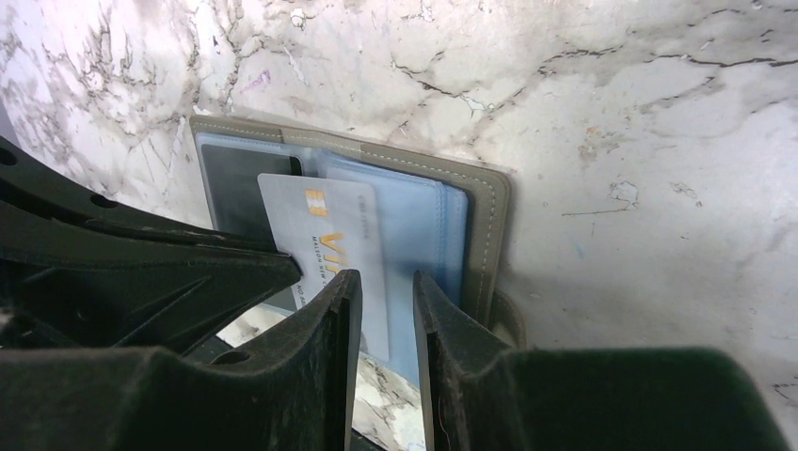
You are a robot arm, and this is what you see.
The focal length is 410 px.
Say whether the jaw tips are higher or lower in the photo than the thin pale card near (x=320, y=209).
lower
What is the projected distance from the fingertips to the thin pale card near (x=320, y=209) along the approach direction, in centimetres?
3 centimeters
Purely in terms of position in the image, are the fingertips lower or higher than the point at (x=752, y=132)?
lower
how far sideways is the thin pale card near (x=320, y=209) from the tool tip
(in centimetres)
3 centimeters to the left
